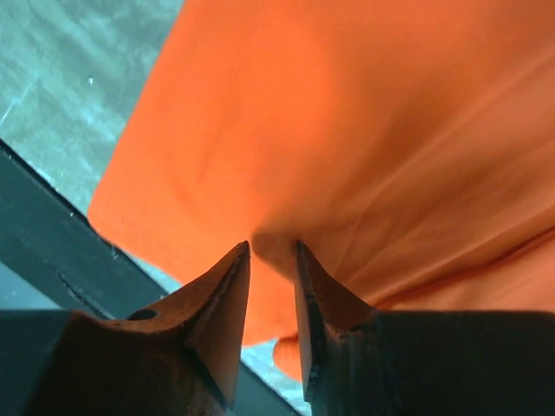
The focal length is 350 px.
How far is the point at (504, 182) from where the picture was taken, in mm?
It's roughly 103 millimetres from the lens.
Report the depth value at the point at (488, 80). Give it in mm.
Somewhere near 90 millimetres.
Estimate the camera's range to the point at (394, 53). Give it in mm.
93 millimetres from the camera.
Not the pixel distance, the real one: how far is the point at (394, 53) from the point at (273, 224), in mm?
roughly 79 millimetres
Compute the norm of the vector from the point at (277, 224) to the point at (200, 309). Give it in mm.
My estimate is 72 millimetres.
